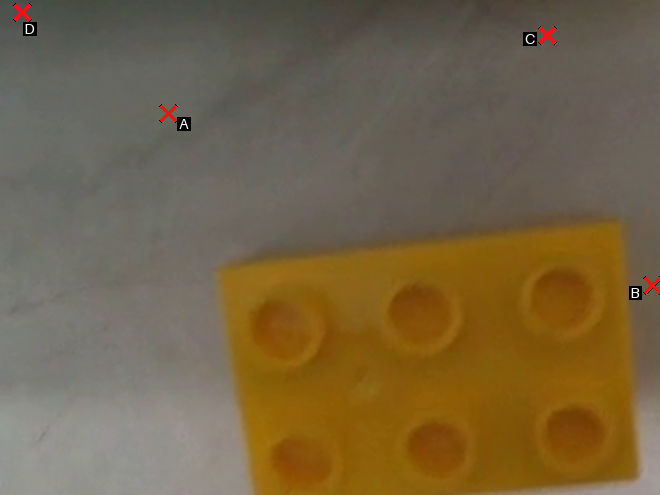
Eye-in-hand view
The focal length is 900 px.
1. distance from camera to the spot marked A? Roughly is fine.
The spot marked A sits 13 centimetres from the camera.
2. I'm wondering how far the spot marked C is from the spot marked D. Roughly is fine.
The distance of the spot marked D from the spot marked C is about 7 centimetres.
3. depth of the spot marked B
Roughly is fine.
Looking through the camera, the spot marked B is about 12 centimetres away.
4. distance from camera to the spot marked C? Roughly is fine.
From where the picture was taken, the spot marked C is about 12 centimetres away.
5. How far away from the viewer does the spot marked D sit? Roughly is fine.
The distance between the lens and the spot marked D is 13 centimetres.
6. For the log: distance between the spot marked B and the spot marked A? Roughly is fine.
The 3D distance between the spot marked B and the spot marked A comes to 7 centimetres.
